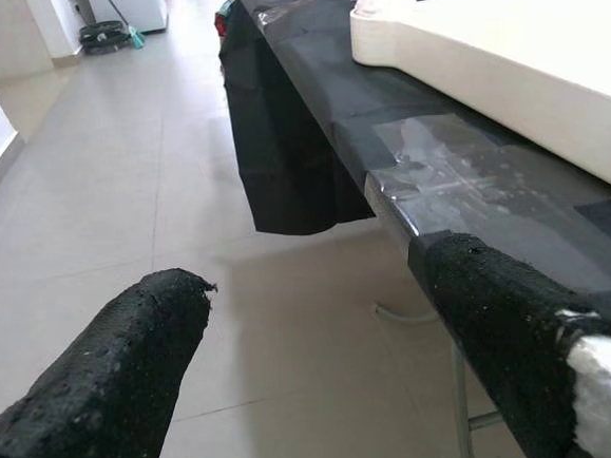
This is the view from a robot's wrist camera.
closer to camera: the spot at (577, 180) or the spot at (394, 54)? Of the spot at (394, 54) and the spot at (577, 180), the one nearer the lens is the spot at (577, 180).
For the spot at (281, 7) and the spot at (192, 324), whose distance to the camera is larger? Looking at the spot at (281, 7) and the spot at (192, 324), the one further back is the spot at (281, 7).
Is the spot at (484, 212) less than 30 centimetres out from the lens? yep
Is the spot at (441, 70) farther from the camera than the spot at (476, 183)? yep
